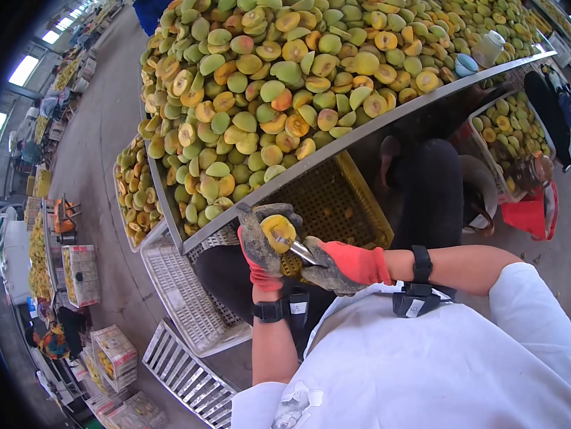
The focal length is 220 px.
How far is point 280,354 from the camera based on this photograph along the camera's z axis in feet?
1.01

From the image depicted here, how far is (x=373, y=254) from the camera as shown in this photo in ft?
0.94

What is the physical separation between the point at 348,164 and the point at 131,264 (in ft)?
4.66

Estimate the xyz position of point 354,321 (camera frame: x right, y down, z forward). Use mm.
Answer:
(105, 169, 305)

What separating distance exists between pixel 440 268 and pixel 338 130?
35.1 centimetres

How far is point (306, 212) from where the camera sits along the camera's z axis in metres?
0.90

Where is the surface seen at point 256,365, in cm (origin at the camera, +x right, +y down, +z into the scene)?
(-5.8, 25.9, 31.2)

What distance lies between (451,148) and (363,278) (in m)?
0.35

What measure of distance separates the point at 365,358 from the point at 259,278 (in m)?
0.20

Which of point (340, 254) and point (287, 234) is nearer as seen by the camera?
point (340, 254)

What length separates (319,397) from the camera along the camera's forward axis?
180mm

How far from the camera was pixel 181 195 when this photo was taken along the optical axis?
23.02 inches

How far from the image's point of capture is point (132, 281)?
3.785ft

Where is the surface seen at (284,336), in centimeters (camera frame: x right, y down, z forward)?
(-0.6, 20.3, 32.8)

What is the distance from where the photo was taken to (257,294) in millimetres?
339

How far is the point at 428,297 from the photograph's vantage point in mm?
240

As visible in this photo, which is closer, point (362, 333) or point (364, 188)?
point (362, 333)

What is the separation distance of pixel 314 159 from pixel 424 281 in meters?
0.33

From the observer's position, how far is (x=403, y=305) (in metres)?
0.24

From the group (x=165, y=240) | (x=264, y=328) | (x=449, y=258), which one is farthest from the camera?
(x=165, y=240)

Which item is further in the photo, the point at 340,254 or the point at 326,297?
the point at 326,297

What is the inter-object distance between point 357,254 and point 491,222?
22.64 inches

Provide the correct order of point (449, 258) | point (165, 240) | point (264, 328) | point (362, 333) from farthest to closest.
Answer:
point (165, 240) > point (264, 328) > point (362, 333) > point (449, 258)
